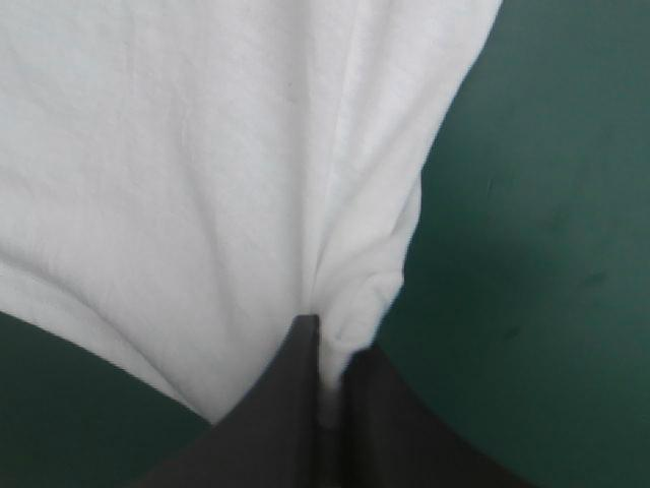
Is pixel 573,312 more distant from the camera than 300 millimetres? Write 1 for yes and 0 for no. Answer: 0
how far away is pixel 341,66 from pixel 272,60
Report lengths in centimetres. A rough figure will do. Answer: about 2 centimetres
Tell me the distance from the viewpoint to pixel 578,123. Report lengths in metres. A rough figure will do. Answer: about 0.15 metres
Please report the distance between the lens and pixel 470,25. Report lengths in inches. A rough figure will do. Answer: about 6 inches
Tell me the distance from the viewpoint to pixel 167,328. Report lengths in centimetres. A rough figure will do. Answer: about 17 centimetres
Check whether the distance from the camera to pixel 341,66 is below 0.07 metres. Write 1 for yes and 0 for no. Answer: 0
